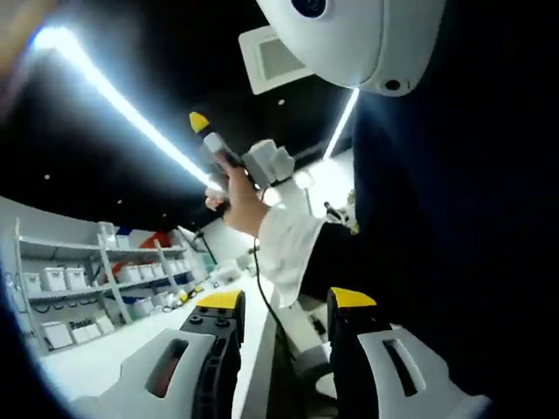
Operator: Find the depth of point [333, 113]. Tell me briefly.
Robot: 3.61 metres, roughly.
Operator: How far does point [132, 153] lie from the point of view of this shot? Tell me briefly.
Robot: 1.93 metres.
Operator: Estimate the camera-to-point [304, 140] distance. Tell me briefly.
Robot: I'd say 4.29 metres.
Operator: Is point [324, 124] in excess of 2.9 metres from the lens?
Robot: yes
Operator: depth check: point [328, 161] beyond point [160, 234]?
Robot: yes
